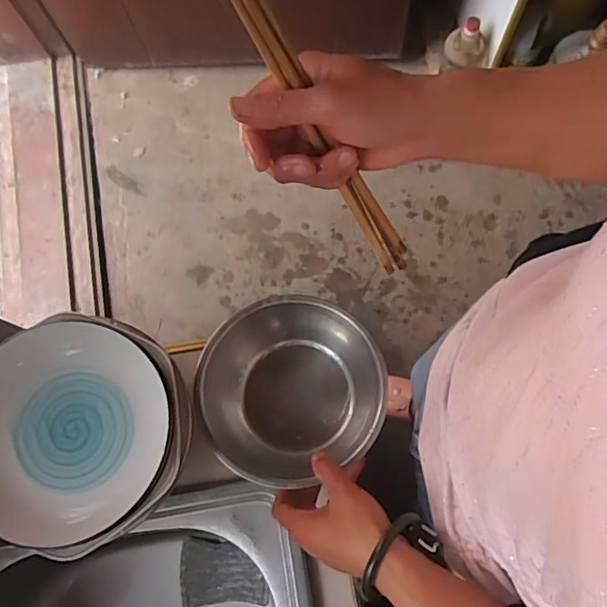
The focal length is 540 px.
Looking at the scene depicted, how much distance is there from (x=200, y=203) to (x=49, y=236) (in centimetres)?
45.9

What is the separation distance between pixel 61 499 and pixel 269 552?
19.7cm

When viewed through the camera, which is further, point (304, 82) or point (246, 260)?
point (246, 260)

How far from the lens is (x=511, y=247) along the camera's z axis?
58.53 inches

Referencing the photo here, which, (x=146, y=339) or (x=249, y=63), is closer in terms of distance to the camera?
(x=146, y=339)

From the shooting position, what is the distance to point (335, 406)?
549 mm

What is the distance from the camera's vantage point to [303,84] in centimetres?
33.6

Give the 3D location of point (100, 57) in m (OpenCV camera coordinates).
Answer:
(-0.588, -0.714, 1.697)

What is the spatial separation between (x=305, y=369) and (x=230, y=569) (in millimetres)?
290

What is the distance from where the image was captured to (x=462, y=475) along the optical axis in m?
0.38

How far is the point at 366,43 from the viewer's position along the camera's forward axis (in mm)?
1675

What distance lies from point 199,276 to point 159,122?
521 mm

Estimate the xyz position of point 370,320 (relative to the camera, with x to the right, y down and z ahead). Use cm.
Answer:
(18.4, 4.7, 146.3)

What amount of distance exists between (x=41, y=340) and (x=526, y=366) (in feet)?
1.29

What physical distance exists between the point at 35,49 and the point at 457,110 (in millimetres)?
1694

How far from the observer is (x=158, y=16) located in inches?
60.79

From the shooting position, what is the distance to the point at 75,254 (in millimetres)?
1603

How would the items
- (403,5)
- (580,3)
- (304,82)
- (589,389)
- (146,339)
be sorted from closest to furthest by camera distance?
(589,389) < (304,82) < (146,339) < (580,3) < (403,5)

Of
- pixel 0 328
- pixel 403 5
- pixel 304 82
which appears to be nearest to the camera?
pixel 304 82

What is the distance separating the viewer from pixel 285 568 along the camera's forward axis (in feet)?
1.66

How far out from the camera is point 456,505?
0.40 m

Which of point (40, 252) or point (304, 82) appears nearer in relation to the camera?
point (304, 82)

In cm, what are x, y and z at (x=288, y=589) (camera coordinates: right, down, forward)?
(-1.4, 27.2, 50.2)
